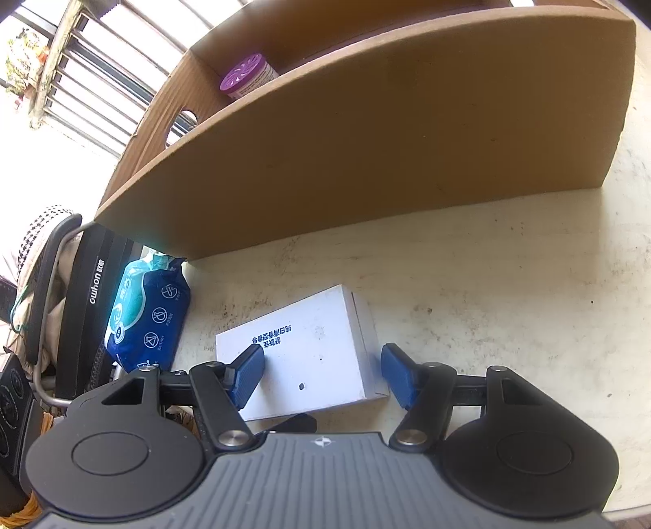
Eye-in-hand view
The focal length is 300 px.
### What distance separates pixel [168, 270] from the camera?
[A] 1.1 in [B] 2.3 in [C] 4.7 in [D] 9.7 in
D

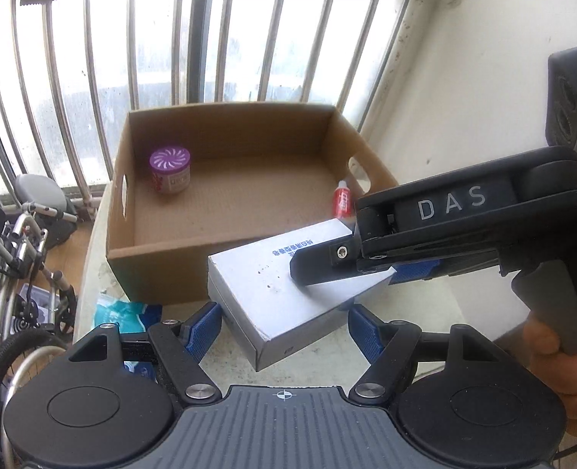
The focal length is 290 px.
### What distance separates pixel [186, 382] from the camera?
[A] 4.2 in [B] 0.9 in [C] 2.5 in [D] 1.5 in
C

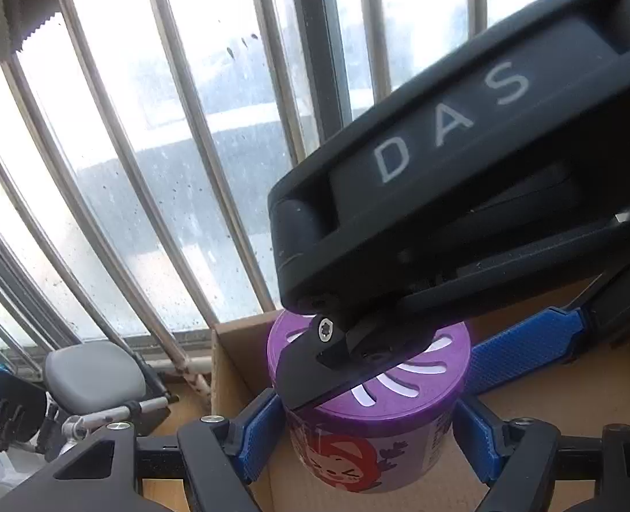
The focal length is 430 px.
### What distance separates pixel [257, 14] from the camera?
[A] 7.9 in [B] 11.8 in [C] 26.3 in [D] 17.6 in
D

